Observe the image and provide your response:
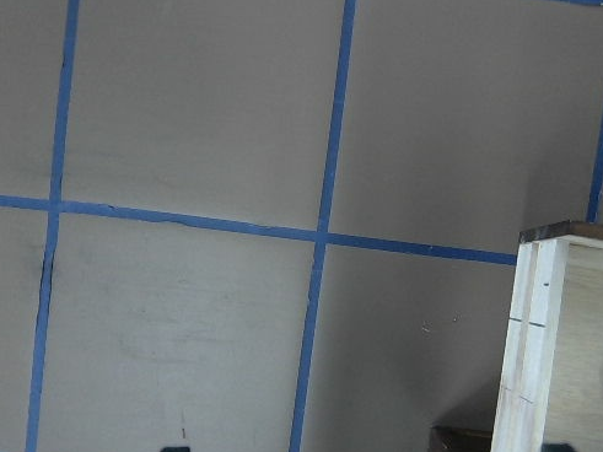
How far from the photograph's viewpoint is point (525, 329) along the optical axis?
14.95 inches

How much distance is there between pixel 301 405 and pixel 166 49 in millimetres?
343

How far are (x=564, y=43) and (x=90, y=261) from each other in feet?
1.535

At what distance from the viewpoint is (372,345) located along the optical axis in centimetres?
51.5

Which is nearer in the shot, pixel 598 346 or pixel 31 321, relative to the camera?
pixel 598 346

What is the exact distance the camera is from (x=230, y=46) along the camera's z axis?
51.3 centimetres

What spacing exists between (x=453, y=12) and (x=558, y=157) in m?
0.160

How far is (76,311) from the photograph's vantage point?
52.0 centimetres

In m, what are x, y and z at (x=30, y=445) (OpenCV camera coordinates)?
(-0.250, 0.202, 0.523)

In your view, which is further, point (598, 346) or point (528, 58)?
point (528, 58)

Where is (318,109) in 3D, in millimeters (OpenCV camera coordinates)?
(15, -104, 512)

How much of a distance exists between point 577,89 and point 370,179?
8.00 inches

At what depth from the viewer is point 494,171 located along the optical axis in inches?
20.08

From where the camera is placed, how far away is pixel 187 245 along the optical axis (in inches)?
20.34

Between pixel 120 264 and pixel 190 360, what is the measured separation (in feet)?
0.353

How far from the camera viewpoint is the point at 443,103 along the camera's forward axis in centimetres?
51.0

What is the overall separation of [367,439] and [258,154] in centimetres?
28.0

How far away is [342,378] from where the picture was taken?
51.6 centimetres

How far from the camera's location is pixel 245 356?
51.7 cm

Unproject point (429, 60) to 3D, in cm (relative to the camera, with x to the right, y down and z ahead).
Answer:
(11.4, -14.7, 51.0)

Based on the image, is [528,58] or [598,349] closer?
[598,349]
